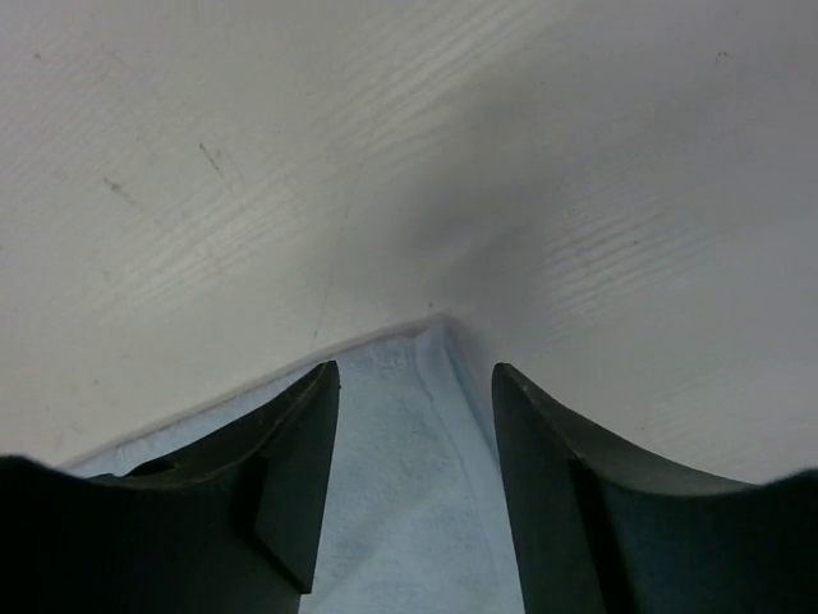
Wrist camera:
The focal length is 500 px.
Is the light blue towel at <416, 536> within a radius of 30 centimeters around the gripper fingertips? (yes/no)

Yes

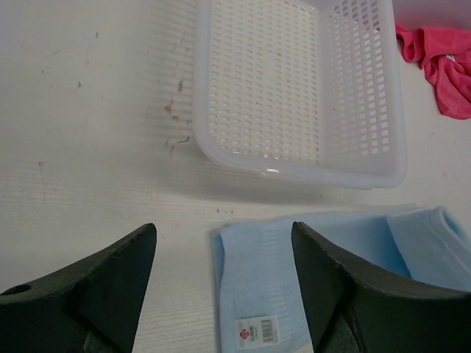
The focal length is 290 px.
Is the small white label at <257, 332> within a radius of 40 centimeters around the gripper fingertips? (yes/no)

Yes

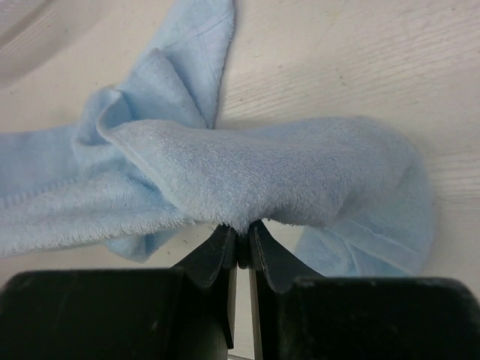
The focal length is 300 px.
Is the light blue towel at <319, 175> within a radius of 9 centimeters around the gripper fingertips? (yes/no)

Yes

